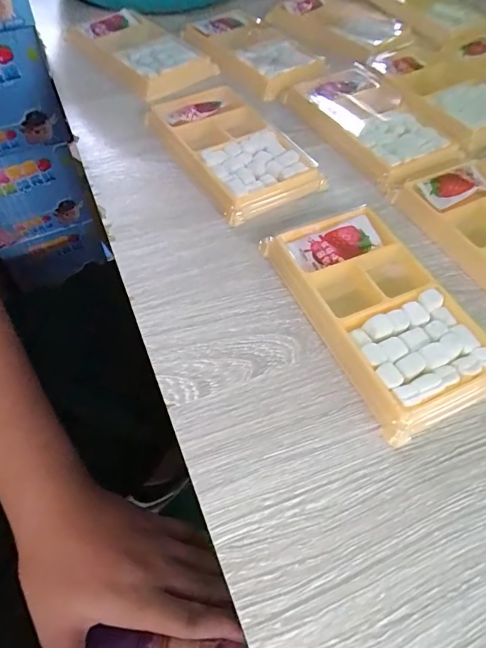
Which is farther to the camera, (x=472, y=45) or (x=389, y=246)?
(x=472, y=45)

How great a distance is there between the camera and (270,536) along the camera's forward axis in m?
0.172

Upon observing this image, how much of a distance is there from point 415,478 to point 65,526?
220 mm

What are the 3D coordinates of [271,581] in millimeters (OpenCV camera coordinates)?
(11, 101, 163)

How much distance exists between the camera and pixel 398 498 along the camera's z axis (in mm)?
182

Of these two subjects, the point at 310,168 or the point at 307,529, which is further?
the point at 310,168

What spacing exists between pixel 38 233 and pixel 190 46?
349mm

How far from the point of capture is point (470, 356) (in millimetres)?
211

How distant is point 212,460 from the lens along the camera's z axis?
18.9 cm

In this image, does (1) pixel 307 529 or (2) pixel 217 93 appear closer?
(1) pixel 307 529

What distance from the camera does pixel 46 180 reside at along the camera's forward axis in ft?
1.758

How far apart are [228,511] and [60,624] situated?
16.1 centimetres

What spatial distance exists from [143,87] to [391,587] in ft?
1.203

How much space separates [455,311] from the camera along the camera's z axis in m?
0.227

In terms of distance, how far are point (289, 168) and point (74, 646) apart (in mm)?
327

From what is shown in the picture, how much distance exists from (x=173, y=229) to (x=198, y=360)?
98 millimetres

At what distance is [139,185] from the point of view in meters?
0.293

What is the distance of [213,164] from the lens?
0.943 feet

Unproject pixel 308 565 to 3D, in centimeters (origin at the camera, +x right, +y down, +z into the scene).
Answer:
(2.6, 9.7, 16.7)

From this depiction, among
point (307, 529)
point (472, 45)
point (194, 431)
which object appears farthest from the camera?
point (472, 45)

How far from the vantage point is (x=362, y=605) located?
160 millimetres

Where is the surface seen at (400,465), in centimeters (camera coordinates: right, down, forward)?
(7.2, 6.4, 19.0)

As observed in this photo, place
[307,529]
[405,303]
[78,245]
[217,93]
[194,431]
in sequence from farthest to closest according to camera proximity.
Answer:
[78,245], [217,93], [405,303], [194,431], [307,529]
